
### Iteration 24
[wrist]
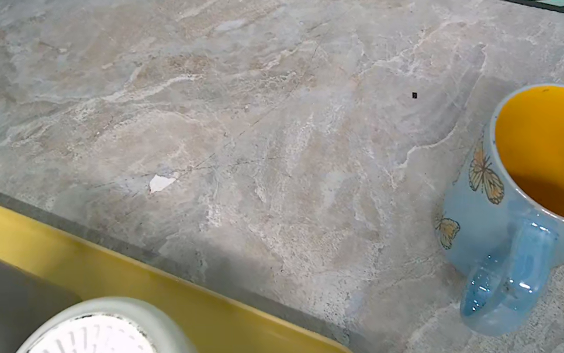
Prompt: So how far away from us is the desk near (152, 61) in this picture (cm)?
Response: 40.1

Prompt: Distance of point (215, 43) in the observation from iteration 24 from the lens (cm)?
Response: 40.9


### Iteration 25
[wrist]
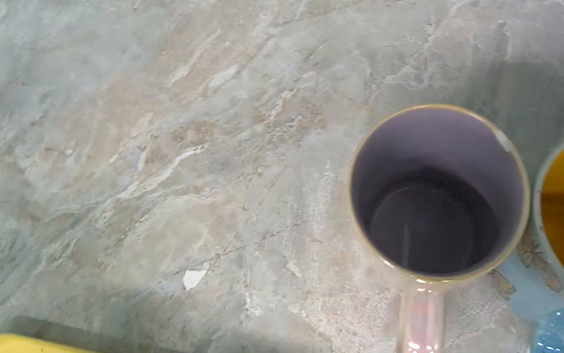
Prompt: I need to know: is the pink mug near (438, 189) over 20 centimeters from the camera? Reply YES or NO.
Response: YES

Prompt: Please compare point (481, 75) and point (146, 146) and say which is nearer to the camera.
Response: point (481, 75)

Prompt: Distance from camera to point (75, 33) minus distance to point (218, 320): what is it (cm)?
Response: 15.3

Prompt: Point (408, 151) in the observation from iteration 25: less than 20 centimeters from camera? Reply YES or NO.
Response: NO

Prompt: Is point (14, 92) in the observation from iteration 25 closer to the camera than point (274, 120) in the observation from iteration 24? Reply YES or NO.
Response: NO

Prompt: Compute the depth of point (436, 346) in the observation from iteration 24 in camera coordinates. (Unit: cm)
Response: 26.7

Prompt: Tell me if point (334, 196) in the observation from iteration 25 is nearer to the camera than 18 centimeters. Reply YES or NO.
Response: NO

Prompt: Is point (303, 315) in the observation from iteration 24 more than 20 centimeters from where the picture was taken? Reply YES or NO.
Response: YES

